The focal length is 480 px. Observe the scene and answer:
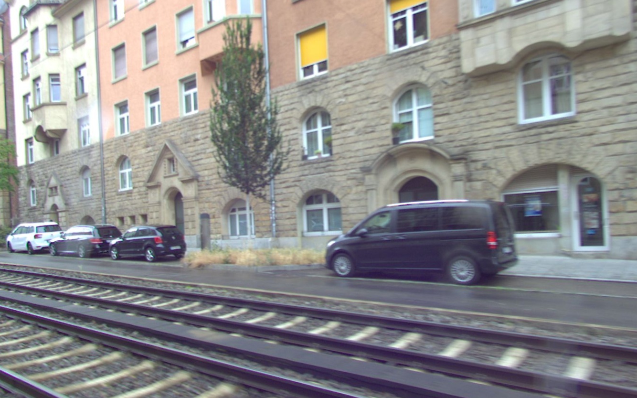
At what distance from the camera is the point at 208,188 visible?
2293 centimetres

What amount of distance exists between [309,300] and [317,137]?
11.8 meters

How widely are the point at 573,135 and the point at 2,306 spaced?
14.9 m

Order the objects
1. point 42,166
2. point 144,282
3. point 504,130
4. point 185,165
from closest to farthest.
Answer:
point 144,282
point 504,130
point 185,165
point 42,166

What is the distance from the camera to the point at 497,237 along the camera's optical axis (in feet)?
35.3

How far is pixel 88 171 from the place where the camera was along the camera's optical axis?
30.1 m

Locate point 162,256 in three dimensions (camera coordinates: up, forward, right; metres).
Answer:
(-2.20, 18.28, -6.20)

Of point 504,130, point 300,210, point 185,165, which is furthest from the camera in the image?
point 185,165

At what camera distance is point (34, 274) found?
13.7 m

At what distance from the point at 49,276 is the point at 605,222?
16.0 m

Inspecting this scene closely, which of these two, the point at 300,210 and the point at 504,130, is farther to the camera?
the point at 300,210

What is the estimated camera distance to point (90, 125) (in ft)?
96.9

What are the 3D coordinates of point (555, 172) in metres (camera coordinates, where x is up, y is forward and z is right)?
(0.74, 14.85, 6.91)

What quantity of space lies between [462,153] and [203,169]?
12651 mm

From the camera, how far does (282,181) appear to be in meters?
20.1

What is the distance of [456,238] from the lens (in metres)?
11.0

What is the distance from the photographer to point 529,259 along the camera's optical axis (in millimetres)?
14212

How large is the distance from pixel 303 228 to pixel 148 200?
10262 mm

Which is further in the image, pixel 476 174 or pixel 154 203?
pixel 154 203

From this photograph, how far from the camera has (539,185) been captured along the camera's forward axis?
15.1 meters

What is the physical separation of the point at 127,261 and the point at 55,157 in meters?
18.0

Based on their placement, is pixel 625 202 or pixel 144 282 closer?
pixel 144 282

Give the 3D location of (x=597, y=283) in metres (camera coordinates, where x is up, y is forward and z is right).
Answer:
(-1.79, 10.91, 6.02)
